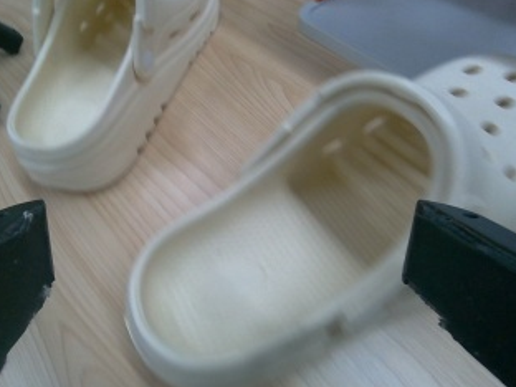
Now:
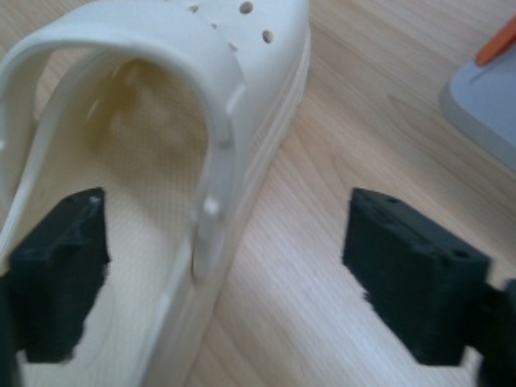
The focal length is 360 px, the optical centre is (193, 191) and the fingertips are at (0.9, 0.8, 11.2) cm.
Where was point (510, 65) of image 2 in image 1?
[334, 1]
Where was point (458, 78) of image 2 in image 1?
[304, 8]
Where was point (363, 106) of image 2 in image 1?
[251, 30]
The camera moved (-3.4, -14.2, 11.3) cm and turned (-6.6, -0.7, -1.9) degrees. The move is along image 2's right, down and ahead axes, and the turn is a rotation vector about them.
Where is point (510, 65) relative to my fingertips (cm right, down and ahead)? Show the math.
Same point in image 1: (334, 1)
Lens distortion: small
With the camera's turn undone = (334, 1) rotated by (6.6, 0.7, 1.9) degrees = (357, -52)
Disparity in x = 357 - 510 = -153 px
Pixels from centre = 357 - 193 = 164 px
Depth = (focal length × move right - pixels from centre × move ahead) / disparity = (360 × (-3.4) - 164 × 11.3) / (-153) = (-1224 - 1853.2) / (-153) = -3077.2 / (-153) = 20.1 cm
Right of the camera = (x - centre x) × depth / focal length = (510 - 193) × 20.1 / 360 = 17.7 cm
Down from the camera = (y - centre y) × depth / focal length = (65 - 191) × 20.1 / 360 = -7.0 cm
Offset = (right, down, depth) - fingertips = (17.7, -7.0, 20.1) - (0.9, 0.8, 11.2) = (16.8, -7.8, 8.9) cm
Between the fingers? no
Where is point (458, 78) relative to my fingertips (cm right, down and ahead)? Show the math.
Same point in image 1: (304, 8)
Lens distortion: small
With the camera's turn undone = (304, 8) rotated by (6.6, 0.7, 1.9) degrees = (324, -44)
Disparity in x = 324 - 458 = -134 px
Pixels from centre = 324 - 193 = 131 px
Depth = (focal length × move right - pixels from centre × move ahead) / disparity = (360 × (-3.4) - 131 × 11.3) / (-134) = (-1224 - 1480.3) / (-134) = -2704.3 / (-134) = 20.2 cm
Right of the camera ≈ 15.1 cm
Down from the camera ≈ -6.4 cm
Offset = (right, down, depth) - fingertips = (15.1, -6.4, 20.2) - (0.9, 0.8, 11.2) = (14.2, -7.2, 9.0) cm
Between the fingers? no
